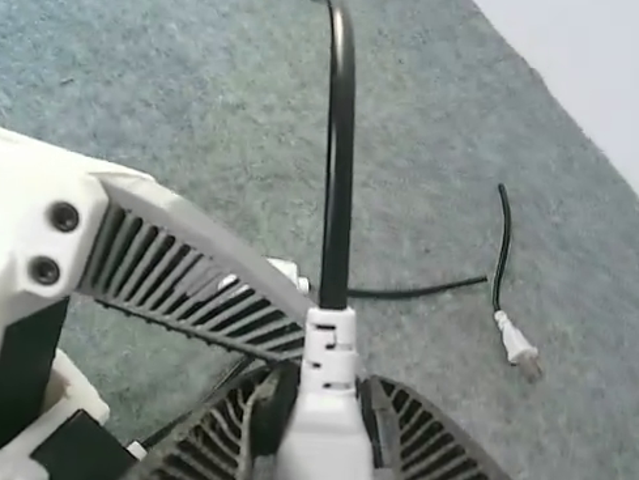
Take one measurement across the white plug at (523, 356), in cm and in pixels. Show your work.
Physical size ≈ 4.2 cm
Opposite edges: (497, 326), (540, 375)
Apparent size = sqrt((540 - 497)^2 + (375 - 326)^2) = 65 px
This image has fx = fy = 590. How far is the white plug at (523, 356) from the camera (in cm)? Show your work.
Depth = focal length * physical size / apparent size = 590 * 4.2 / 65 = 38.1 cm
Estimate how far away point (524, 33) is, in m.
0.530
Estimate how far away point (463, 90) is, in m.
0.468
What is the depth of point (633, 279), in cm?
43.6
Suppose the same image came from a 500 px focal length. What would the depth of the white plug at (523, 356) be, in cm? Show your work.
Depth = focal length * physical size / apparent size = 500 * 4.2 / 65 = 32.3 cm
